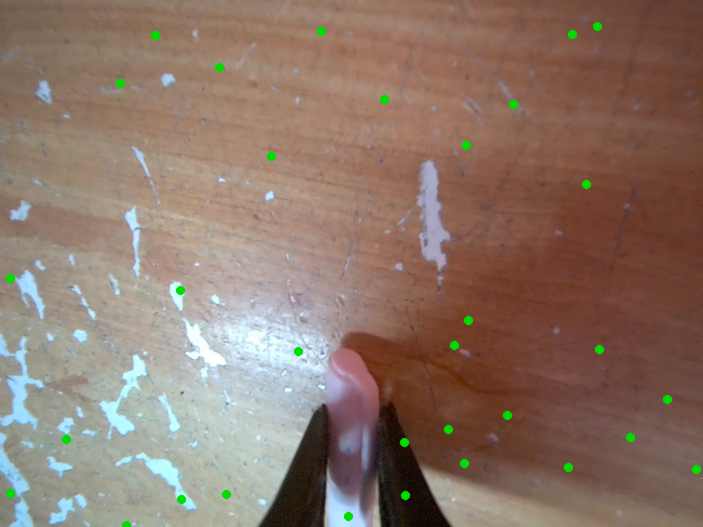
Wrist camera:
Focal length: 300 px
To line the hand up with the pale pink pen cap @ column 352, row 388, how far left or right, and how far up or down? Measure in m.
0.001 m right, then 0.012 m up
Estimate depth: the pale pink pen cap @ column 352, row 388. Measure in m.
0.092 m
